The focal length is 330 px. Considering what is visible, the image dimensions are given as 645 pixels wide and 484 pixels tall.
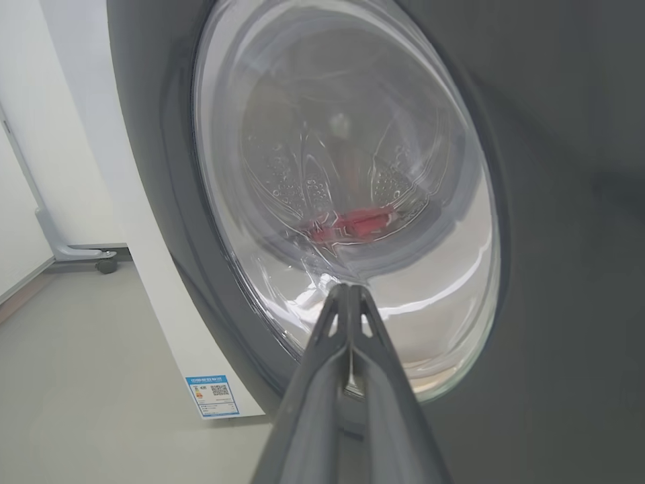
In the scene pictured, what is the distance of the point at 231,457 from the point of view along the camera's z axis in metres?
0.53

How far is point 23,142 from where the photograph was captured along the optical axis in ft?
3.18

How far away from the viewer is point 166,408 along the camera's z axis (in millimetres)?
617

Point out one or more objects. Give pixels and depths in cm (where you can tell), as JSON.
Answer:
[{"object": "glass window", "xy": [344, 169]}, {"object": "blue label", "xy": [213, 396], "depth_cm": 53.4}]

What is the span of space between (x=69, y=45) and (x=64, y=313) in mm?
829

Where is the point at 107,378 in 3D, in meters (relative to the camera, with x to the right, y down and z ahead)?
(-0.450, 0.287, 0.689)

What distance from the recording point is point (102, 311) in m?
0.89

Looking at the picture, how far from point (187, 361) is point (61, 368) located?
43.7cm

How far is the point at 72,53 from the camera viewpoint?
0.32m

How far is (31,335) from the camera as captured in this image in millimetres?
823

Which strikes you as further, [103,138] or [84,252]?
[84,252]

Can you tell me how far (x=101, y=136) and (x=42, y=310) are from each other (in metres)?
0.82

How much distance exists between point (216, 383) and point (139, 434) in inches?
7.96

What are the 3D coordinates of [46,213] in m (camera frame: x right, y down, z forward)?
(-0.871, -0.090, 1.065)

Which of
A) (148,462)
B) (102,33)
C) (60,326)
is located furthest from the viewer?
(60,326)

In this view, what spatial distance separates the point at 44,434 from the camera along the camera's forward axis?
58.2 cm

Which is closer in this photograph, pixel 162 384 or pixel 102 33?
pixel 102 33

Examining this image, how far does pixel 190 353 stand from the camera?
500mm
